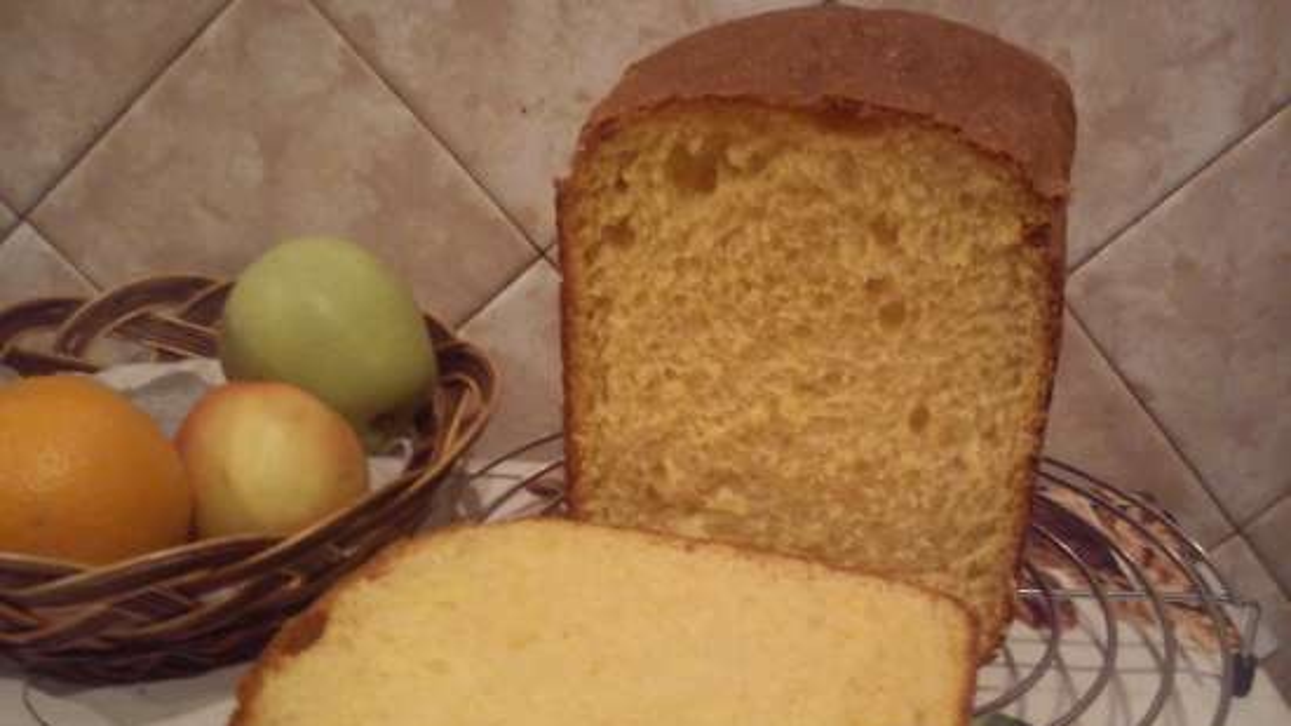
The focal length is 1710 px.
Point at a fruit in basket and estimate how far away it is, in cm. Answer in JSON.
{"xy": [329, 332], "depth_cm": 57.6}
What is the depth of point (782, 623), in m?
0.505
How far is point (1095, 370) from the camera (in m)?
0.628
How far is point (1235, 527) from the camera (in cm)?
64.4
